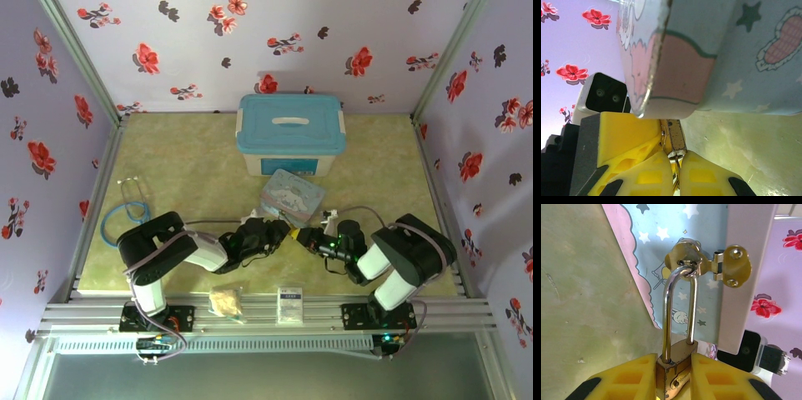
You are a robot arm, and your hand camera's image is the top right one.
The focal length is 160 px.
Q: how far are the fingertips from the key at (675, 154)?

About 1.0cm

